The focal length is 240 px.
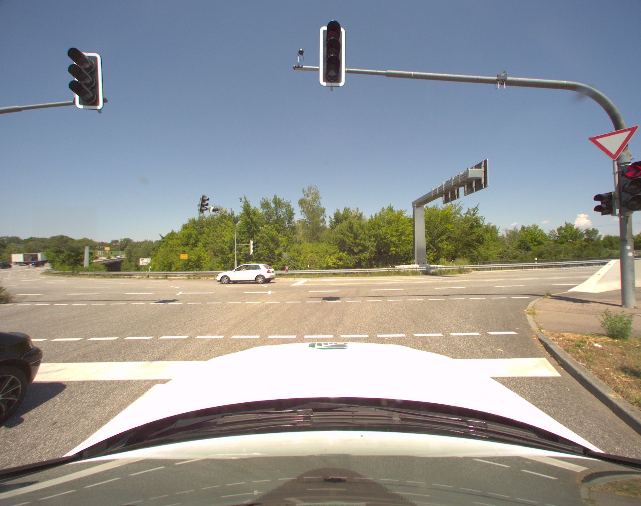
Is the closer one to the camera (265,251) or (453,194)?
(453,194)

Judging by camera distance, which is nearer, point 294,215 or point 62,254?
point 294,215

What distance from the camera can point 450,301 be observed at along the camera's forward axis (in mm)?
7594

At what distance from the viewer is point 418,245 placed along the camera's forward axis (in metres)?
26.5

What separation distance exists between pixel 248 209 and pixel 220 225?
7.46 metres

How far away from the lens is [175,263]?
1492 inches

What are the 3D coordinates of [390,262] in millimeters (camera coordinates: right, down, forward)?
(7973, 1246, 29350)

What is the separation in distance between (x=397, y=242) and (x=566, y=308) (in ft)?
79.6

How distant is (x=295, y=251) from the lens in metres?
30.0

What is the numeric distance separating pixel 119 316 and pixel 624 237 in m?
13.3

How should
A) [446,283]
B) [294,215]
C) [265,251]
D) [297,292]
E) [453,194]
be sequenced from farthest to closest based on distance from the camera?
1. [294,215]
2. [265,251]
3. [453,194]
4. [446,283]
5. [297,292]

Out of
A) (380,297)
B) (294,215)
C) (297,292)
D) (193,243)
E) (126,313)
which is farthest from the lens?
(193,243)

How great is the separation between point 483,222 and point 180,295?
35485 mm

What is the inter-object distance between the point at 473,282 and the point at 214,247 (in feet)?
105

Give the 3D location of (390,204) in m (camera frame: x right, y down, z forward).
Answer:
(8.07, -5.74, 29.55)

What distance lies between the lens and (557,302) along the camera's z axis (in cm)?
687

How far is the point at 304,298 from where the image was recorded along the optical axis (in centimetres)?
918

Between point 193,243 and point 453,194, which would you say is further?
point 193,243

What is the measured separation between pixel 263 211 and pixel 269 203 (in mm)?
5420

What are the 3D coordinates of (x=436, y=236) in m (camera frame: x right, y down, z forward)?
(14.36, -1.90, 30.76)

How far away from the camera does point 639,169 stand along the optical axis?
5.67 meters

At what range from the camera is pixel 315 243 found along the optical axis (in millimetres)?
32293

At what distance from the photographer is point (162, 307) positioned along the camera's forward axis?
7.82 meters
